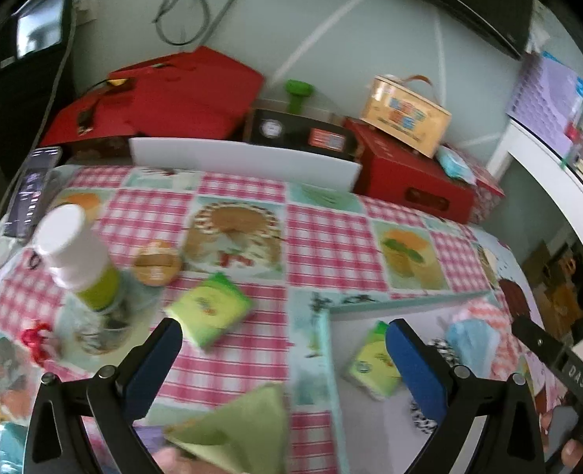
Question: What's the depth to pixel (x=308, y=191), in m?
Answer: 0.360 m

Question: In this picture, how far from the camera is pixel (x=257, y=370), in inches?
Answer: 7.1 in

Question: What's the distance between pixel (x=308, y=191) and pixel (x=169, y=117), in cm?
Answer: 26.5 cm

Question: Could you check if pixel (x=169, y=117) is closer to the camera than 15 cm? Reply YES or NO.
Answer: NO

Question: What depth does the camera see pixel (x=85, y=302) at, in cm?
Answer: 14.7 cm

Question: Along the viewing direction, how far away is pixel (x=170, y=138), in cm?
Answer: 34.8 cm

